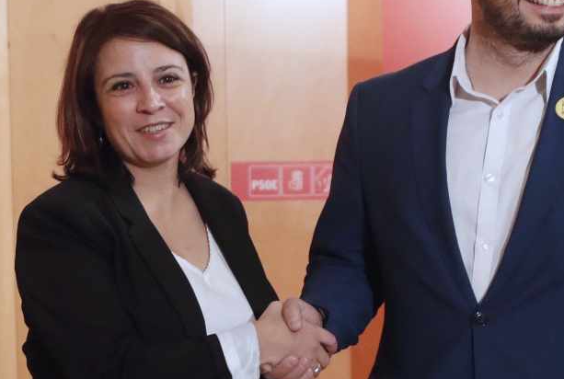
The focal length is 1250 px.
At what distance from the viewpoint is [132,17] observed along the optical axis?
81.7 inches

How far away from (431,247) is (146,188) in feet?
1.62

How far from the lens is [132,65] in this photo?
6.73 feet

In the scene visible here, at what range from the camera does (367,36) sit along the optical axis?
5.19 m

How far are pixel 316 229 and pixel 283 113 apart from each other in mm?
2990

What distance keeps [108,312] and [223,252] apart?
29 cm

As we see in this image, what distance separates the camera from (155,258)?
197 centimetres

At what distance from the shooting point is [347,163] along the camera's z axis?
218 centimetres

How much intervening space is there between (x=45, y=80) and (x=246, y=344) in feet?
10.4

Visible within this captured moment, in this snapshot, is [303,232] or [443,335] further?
[303,232]

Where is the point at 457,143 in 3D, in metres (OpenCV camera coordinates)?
(0.29, -0.08, 2.05)

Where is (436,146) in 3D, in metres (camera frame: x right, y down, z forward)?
(0.25, -0.07, 2.02)

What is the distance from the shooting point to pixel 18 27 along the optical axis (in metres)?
4.93

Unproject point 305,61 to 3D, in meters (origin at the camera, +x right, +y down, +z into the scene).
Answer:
(0.10, -0.53, 5.20)

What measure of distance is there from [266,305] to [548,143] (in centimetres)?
55

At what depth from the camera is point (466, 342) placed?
1938mm

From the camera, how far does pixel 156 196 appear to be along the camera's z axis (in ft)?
6.95

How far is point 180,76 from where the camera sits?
2.09 m

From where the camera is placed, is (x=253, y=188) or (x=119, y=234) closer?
(x=119, y=234)

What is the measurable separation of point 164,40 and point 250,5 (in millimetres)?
3155
